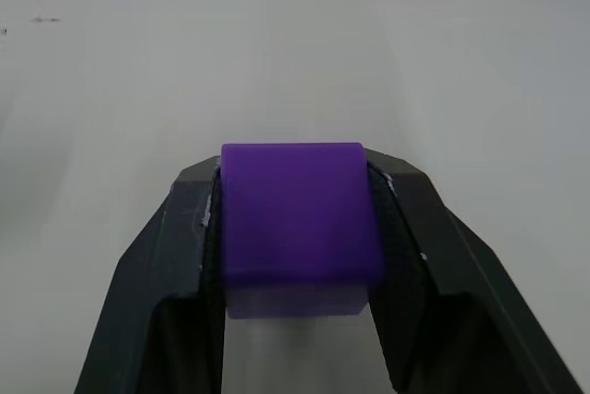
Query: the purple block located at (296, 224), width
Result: 2.7 cm
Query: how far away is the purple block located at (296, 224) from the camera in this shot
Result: 7.3 cm
